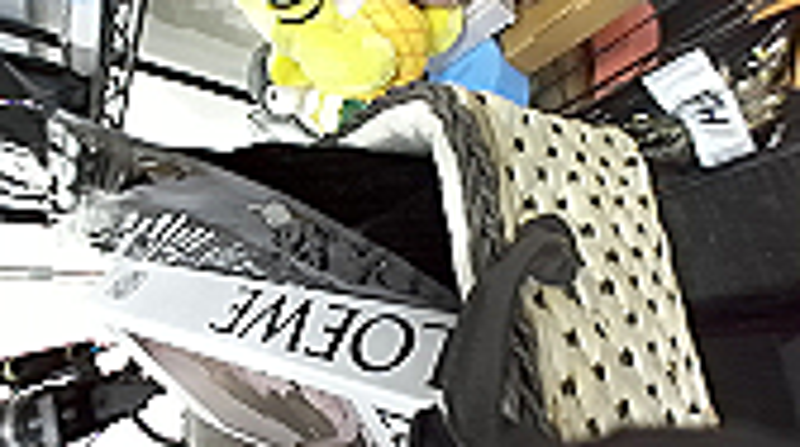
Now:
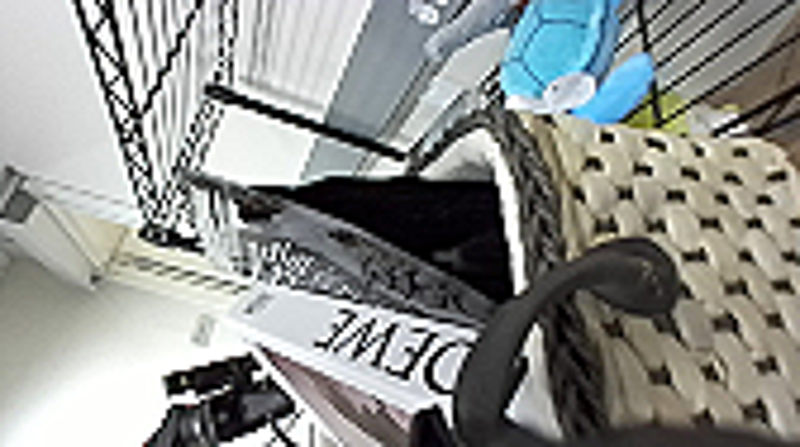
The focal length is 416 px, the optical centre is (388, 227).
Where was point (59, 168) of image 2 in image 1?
out of view
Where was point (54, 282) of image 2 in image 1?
out of view
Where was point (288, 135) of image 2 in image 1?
out of view
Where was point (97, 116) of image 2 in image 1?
out of view
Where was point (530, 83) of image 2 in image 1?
out of view
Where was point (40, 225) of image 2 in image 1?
out of view
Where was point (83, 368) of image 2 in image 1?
out of view
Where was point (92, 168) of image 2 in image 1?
out of view
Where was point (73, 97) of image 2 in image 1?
out of view
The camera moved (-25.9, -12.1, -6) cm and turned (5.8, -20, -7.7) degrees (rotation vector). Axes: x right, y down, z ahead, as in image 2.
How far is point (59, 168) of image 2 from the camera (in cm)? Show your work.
Same point in image 1: out of view, so can't triangulate
Depth ≈ 134.8 cm
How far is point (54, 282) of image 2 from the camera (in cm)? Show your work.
Same point in image 1: out of view, so can't triangulate
Depth ≈ 237.8 cm
